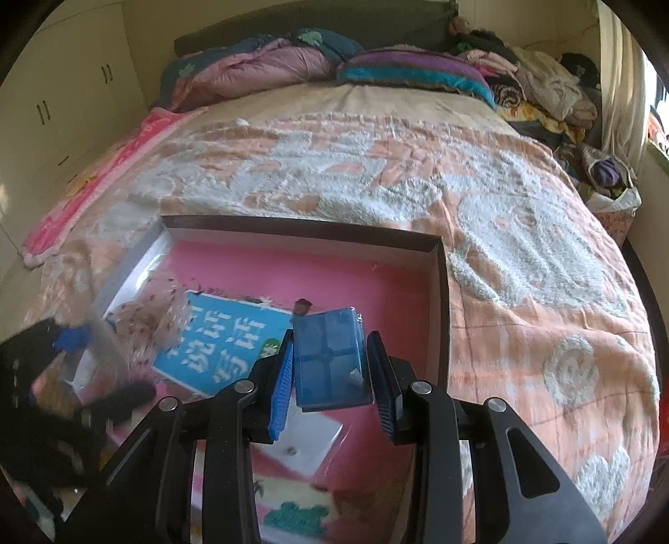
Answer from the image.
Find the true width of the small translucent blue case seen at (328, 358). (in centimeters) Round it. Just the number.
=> 3
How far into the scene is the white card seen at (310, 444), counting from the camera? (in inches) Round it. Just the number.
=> 5
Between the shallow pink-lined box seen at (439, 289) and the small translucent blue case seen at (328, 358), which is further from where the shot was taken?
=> shallow pink-lined box
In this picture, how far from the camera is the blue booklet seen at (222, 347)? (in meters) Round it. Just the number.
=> 0.18
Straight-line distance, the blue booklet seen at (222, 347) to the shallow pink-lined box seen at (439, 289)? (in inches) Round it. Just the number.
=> 6
